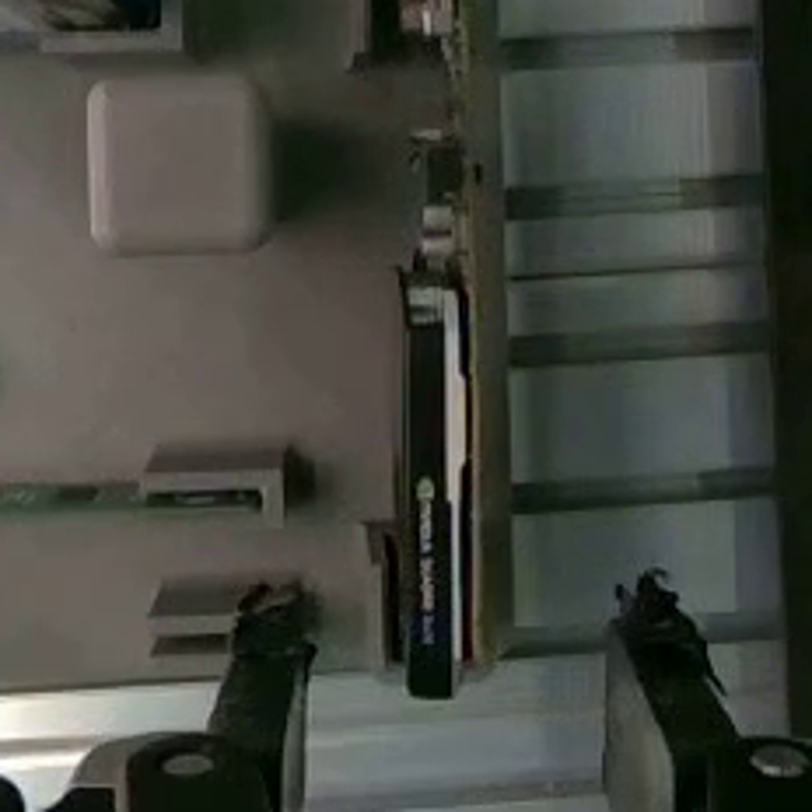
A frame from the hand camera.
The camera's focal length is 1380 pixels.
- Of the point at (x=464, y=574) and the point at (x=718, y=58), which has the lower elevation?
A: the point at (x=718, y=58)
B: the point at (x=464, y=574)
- A: the point at (x=718, y=58)
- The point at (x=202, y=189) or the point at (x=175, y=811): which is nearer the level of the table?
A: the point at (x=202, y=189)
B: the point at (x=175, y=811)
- A: the point at (x=202, y=189)
